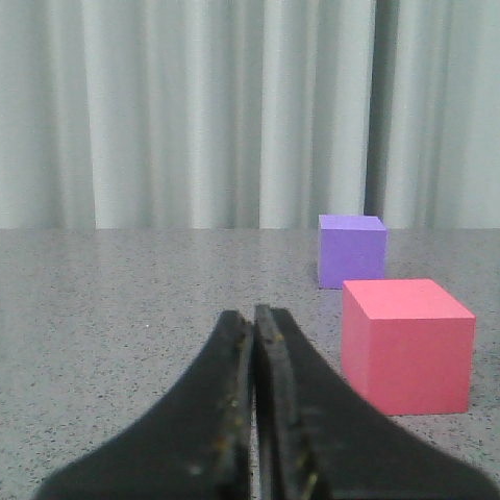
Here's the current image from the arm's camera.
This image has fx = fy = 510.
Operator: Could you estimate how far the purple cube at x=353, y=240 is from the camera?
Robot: 47.7 centimetres
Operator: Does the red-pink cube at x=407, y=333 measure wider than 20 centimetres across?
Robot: no
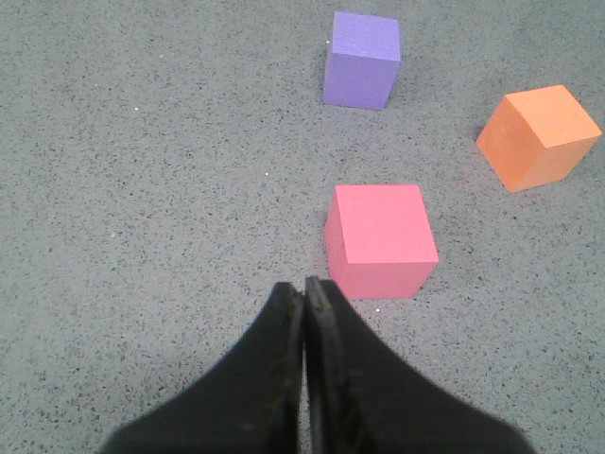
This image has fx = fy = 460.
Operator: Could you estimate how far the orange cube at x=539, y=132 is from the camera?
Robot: 36.9 centimetres
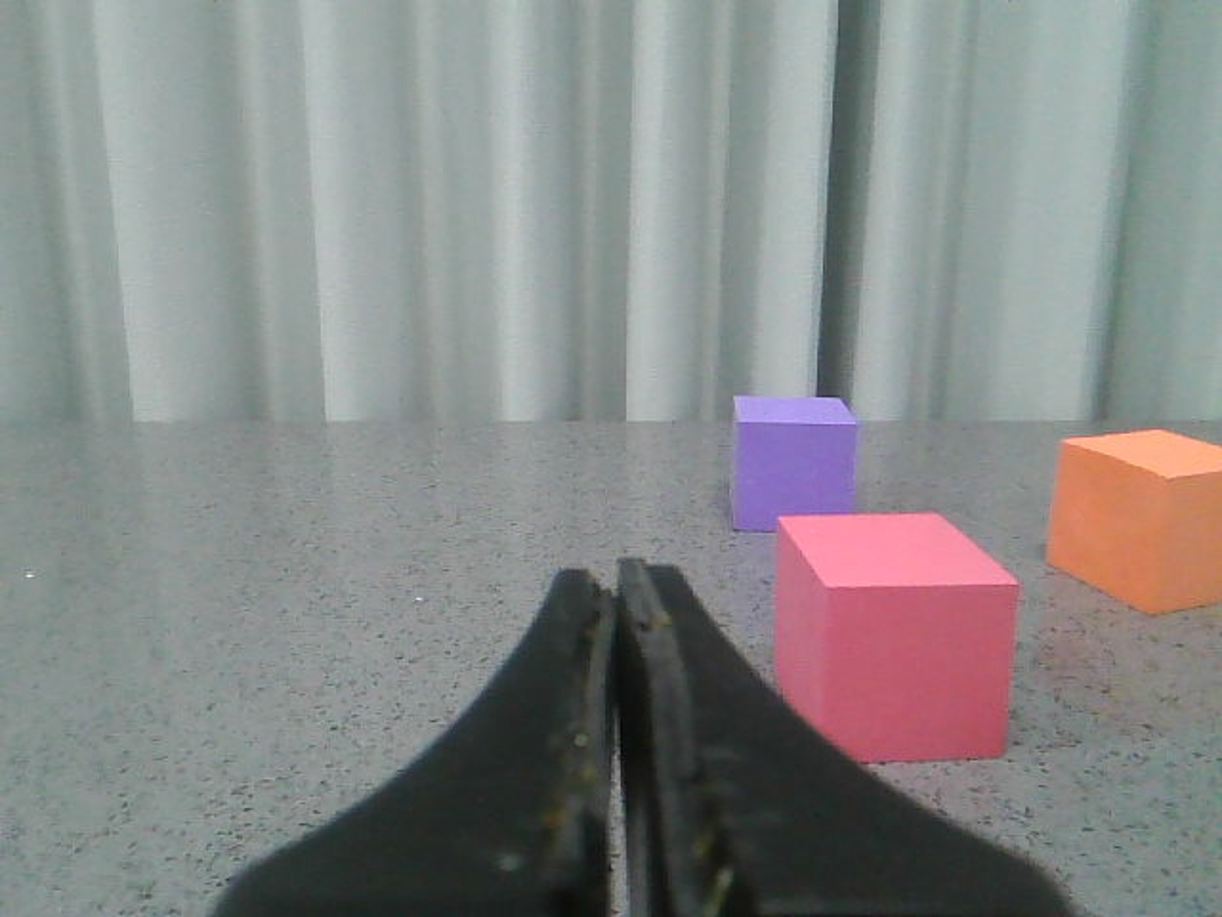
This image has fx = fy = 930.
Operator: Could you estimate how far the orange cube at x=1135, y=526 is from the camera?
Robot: 40.3 centimetres
